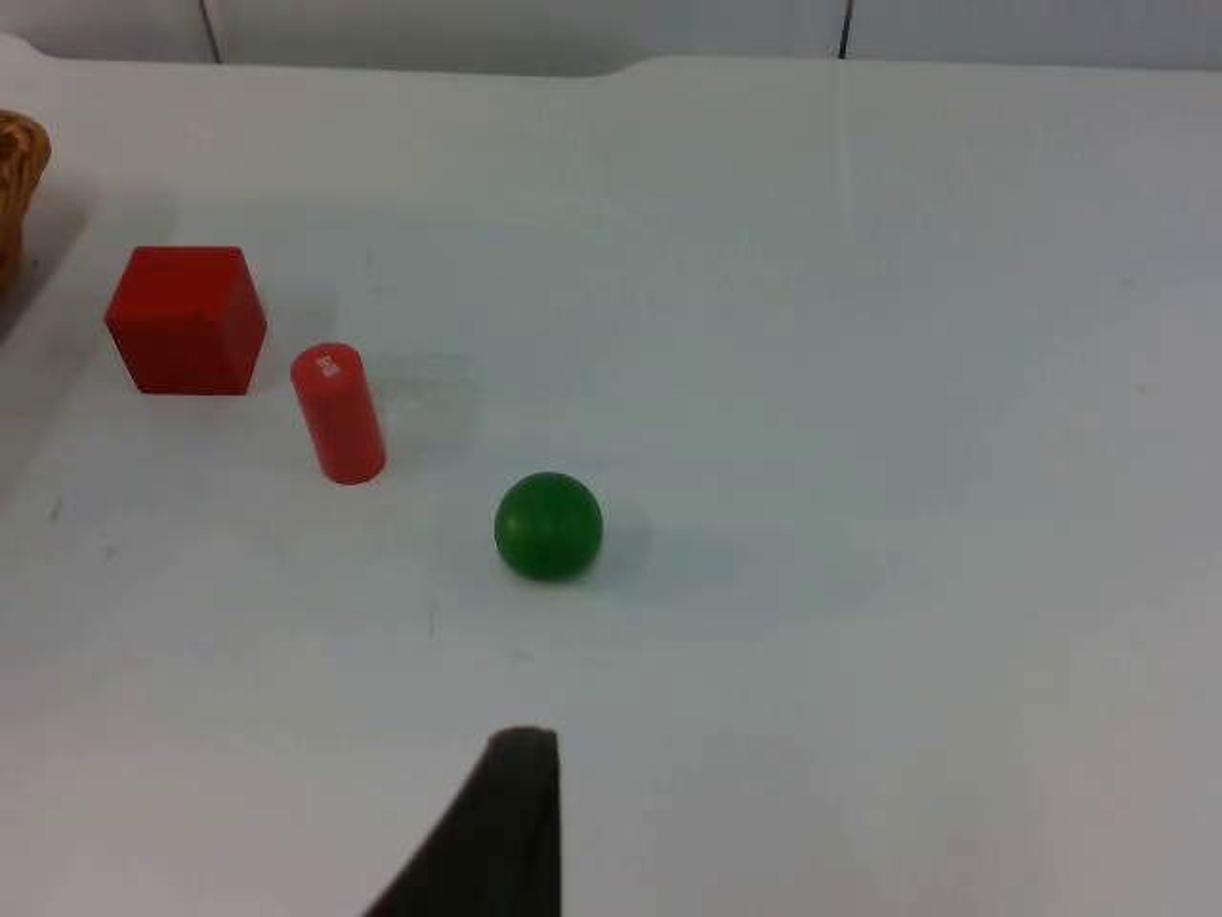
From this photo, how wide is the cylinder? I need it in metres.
0.029
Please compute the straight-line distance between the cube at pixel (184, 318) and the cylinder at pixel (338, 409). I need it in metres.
0.093
